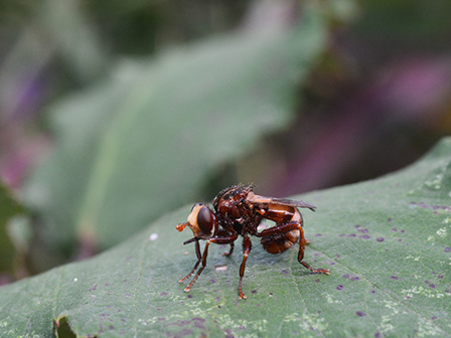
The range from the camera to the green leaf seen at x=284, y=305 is 0.07 metres.
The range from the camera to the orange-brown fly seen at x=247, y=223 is 0.08 metres.
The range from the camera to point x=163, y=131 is 0.10 metres.
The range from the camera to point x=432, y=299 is 0.07 metres.
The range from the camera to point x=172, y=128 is 0.10 metres.
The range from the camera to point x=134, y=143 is 0.10 metres.
